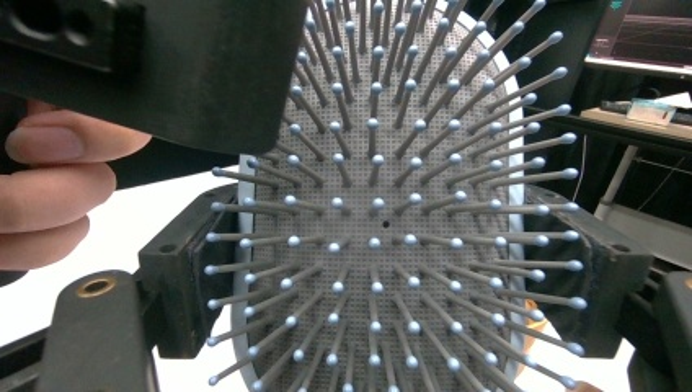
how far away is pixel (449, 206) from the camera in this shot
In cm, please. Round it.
About 8 cm.

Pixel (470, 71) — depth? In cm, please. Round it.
Close to 8 cm.

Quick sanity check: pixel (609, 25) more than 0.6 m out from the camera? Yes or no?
Yes.

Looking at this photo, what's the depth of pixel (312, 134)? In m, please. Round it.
That's 0.09 m.

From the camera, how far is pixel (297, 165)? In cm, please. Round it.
It's 8 cm away.

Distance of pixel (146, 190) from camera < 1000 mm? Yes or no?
Yes.

